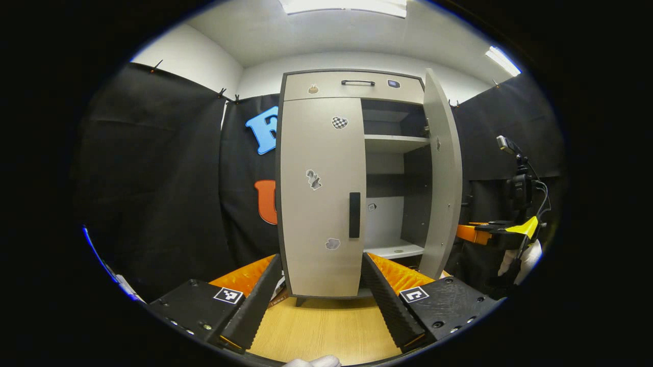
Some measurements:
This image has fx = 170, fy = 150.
**Report the depth value at the shoe cabinet at (351, 83).**
The camera is 16.2 inches from the shoe cabinet at (351, 83).

**Report the depth value at the spot at (374, 125).**
The camera is 25.2 inches from the spot at (374, 125).

**Report the depth value at the spot at (299, 105).**
The camera is 16.4 inches from the spot at (299, 105).

**Report the depth value at the spot at (334, 241).**
The camera is 16.7 inches from the spot at (334, 241).

**Report the depth value at the spot at (392, 169).**
The camera is 26.4 inches from the spot at (392, 169).

